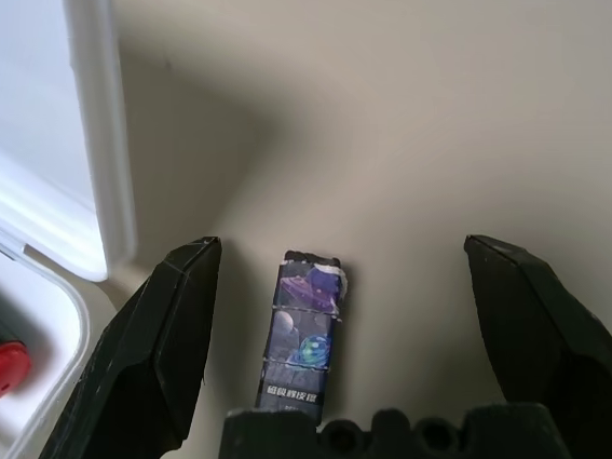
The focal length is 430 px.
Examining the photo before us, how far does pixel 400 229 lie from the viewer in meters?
0.12

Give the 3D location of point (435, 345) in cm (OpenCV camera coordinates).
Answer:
(3.3, 3.0, 10.9)

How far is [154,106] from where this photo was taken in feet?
0.44

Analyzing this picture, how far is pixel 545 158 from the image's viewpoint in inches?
4.70

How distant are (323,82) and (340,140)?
0.83 inches

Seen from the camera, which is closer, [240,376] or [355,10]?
[240,376]

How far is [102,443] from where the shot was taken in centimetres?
6.6

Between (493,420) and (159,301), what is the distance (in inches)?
2.56

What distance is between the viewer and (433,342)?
10.9 cm

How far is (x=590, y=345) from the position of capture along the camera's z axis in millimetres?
75

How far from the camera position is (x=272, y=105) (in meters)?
0.13

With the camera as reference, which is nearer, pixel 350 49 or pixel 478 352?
pixel 478 352

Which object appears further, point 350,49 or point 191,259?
point 350,49

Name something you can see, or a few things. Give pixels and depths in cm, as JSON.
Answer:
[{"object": "small dark eraser block", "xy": [302, 331], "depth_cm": 10.7}]

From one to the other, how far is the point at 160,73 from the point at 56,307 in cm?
7.8

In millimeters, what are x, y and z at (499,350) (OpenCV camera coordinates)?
(46, 29, 100)

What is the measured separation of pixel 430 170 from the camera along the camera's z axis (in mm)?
121

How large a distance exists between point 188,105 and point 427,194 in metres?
0.08
